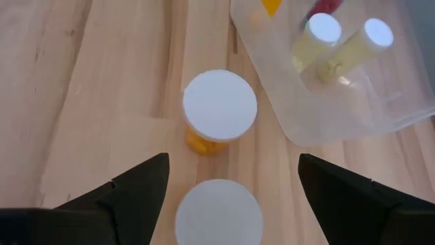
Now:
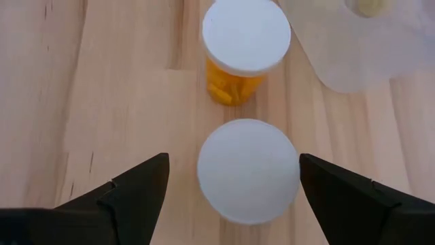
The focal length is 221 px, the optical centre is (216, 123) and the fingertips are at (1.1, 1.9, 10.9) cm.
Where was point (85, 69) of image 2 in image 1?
[71, 111]
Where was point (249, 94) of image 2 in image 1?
[222, 148]
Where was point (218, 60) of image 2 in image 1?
[195, 127]
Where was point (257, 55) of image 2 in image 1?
[229, 125]
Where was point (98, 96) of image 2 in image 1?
[80, 138]
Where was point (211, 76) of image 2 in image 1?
[188, 132]
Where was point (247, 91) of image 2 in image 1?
[220, 145]
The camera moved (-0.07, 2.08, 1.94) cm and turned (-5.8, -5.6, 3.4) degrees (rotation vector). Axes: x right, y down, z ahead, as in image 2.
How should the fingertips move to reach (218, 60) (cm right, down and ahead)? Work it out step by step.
Same point in image 1: (195, 127)
Lens distortion: small
Without the rotation = (195, 127) rotated by (5.8, 5.6, -3.4) degrees = (216, 105)
Disparity in y = 105 − 60 = 45 px
Pixels from centre = 105 − 123 = -18 px
Depth = (focal length × move down − pixels from centre × move ahead) ÷ disparity = (221 × 2.08 − (-18) × 1.94) ÷ 45 = (459.68 − (-34.92)) ÷ 45 = 494.6 ÷ 45 = 11.0 cm
Right of the camera = (x − centre x) × depth ÷ focal length = (218 − 216) × 11.0 ÷ 221 = 0.1 cm
Down from the camera = (y − centre y) × depth ÷ focal length = (60 − 123) × 11.0 ÷ 221 = -3.1 cm
From the fingertips = (right, down, depth) − fingertips = (0.1, -3.1, 11.0) − (1.1, 1.9, 10.9) = (-1.0, -5.0, 0.1) cm
Between the fingers? no
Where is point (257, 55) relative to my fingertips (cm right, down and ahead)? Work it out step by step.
Same point in image 1: (229, 125)
Lens distortion: small
Without the rotation = (229, 125) rotated by (5.8, 5.6, -3.4) degrees = (250, 101)
Disparity in y = 101 − 55 = 46 px
Pixels from centre = 101 − 123 = -22 px
Depth = (focal length × move down − pixels from centre × move ahead) ÷ disparity = (221 × 2.08 − (-22) × 1.94) ÷ 46 = (459.68 − (-42.68)) ÷ 46 = 502.36 ÷ 46 = 10.9 cm
Right of the camera = (x − centre x) × depth ÷ focal length = (257 − 216) × 10.9 ÷ 221 = 2.0 cm
Down from the camera = (y − centre y) × depth ÷ focal length = (55 − 123) × 10.9 ÷ 221 = -3.4 cm
From the fingertips = (right, down, depth) − fingertips = (2.0, -3.4, 10.9) − (1.1, 1.9, 10.9) = (0.9, -5.3, 0.0) cm
Between the fingers? no
